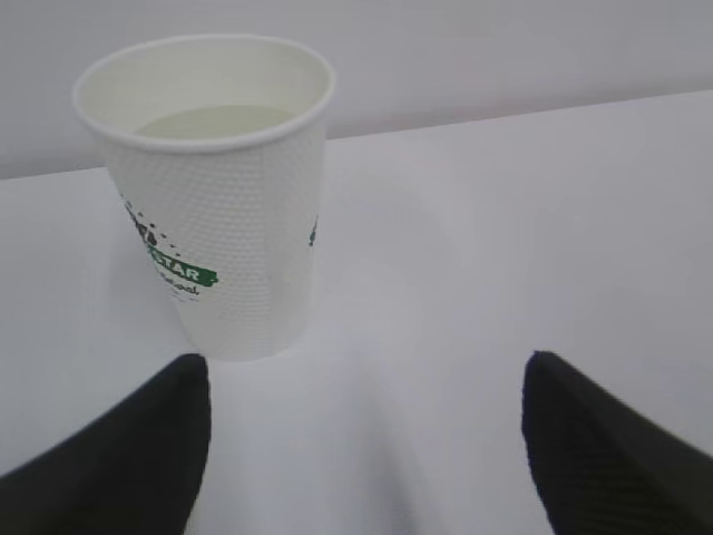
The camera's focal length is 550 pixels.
Length of the paper cup (longest side)? -> about 11.6 cm
To grasp the paper cup, what opening width is needed? -> about 7.4 cm
